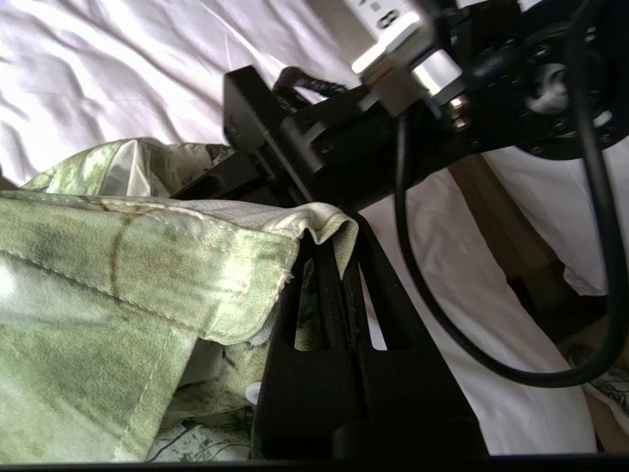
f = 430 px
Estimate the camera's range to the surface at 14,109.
Roughly 36.4 cm from the viewpoint.
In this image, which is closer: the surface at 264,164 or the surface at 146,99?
I'd say the surface at 264,164.
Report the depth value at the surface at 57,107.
Around 37.7 cm.
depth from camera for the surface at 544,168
Approximately 95.0 cm.
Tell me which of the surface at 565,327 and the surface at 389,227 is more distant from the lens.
The surface at 565,327, it's more distant.
